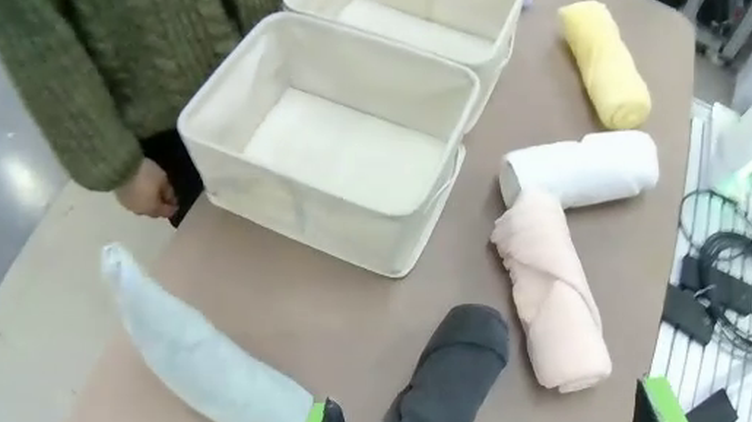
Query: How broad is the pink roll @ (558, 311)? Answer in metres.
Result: 0.082 metres
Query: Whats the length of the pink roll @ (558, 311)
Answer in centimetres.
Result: 22.1 centimetres
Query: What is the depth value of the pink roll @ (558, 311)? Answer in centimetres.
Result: 53.6 centimetres
